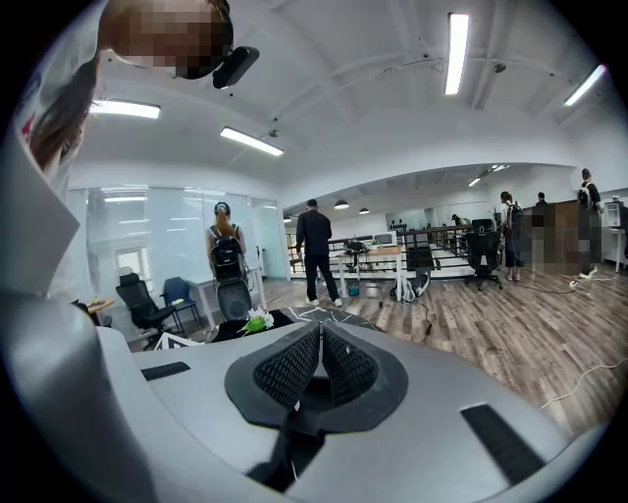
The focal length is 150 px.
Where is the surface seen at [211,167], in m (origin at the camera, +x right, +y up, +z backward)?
(-2.310, 1.731, -2.437)

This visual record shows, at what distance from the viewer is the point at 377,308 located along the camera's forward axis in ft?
6.277

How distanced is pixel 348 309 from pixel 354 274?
5.476ft

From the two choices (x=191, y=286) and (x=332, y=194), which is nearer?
(x=191, y=286)

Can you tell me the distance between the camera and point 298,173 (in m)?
3.748

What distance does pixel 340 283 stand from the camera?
11.120 feet

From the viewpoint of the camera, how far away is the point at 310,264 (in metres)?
2.302

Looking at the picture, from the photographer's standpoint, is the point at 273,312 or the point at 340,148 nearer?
the point at 273,312

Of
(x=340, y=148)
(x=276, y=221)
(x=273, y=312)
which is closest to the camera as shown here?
(x=273, y=312)

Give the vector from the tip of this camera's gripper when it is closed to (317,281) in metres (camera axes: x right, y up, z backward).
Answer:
(-0.107, -0.756, -3.671)

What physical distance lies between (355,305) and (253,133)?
12.603 ft

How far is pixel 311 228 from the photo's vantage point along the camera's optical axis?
2209 millimetres

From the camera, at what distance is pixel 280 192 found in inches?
159.46

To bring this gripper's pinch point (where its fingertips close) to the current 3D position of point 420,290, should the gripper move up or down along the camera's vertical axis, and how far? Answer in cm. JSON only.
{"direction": "down", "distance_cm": 54.0}

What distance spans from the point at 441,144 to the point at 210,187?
182.49 inches

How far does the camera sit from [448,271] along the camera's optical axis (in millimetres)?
2485

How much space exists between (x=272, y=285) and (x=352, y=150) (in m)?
3.951

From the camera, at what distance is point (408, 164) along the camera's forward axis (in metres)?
2.427

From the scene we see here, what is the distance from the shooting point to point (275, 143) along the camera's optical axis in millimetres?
3036

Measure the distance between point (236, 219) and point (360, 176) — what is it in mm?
2845

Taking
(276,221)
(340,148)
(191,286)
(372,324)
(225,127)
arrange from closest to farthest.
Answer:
1. (372,324)
2. (225,127)
3. (191,286)
4. (340,148)
5. (276,221)

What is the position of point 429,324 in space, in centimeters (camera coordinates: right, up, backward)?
(115.0, -79.9, -128.4)

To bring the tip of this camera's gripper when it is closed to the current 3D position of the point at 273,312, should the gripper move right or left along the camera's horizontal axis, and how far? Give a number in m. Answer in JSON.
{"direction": "left", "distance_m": 0.227}

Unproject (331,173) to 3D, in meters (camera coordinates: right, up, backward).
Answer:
(0.220, 1.827, -3.286)

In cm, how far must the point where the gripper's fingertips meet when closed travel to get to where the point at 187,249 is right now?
310.0

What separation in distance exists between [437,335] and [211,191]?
413.9 cm

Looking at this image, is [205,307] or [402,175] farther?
[402,175]
